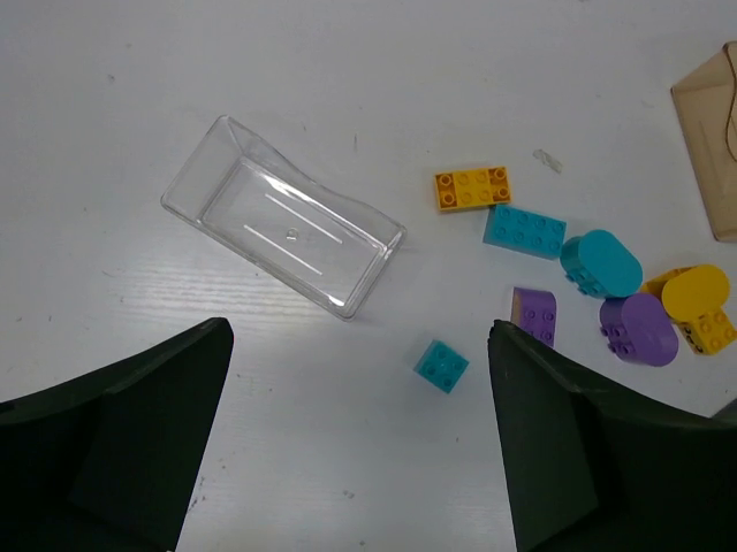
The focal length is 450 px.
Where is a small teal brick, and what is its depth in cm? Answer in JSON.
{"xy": [521, 230], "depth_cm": 37.6}
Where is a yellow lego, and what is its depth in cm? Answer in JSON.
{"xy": [479, 186], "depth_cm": 37.9}
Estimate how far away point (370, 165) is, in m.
0.39
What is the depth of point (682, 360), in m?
0.40
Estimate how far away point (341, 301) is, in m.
0.38
